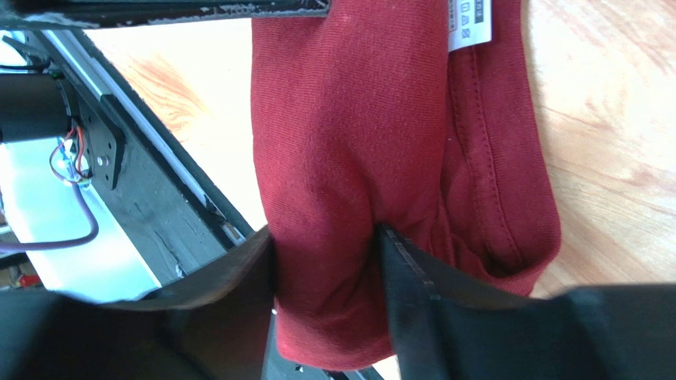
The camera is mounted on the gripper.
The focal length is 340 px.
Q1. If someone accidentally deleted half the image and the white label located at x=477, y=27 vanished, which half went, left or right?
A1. right

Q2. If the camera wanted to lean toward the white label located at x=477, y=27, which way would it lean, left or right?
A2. right

